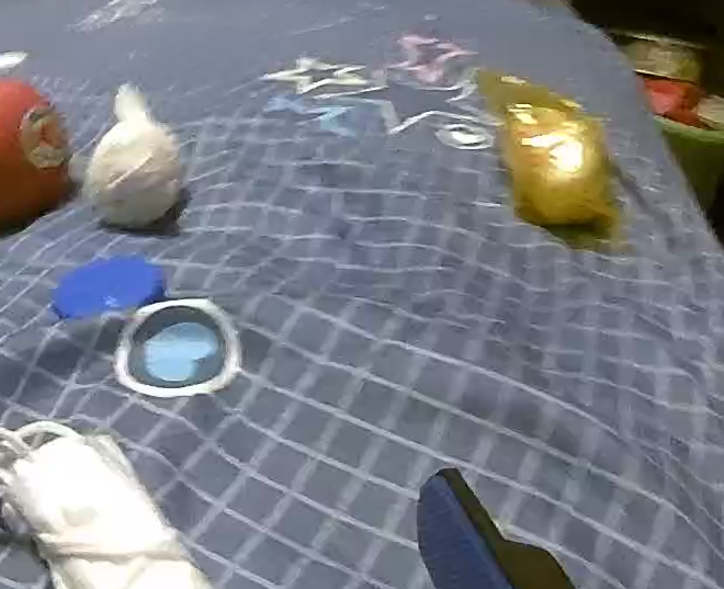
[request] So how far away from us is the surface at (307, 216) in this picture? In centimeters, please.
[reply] 28.1 cm.
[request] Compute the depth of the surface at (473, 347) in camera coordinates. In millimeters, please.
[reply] 204 mm.
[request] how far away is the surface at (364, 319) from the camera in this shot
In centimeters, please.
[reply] 21.0 cm.
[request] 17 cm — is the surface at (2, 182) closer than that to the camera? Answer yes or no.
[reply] No.
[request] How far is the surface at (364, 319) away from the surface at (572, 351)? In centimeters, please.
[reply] 7.1 cm.
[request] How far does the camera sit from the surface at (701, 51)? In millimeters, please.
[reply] 1153 mm.
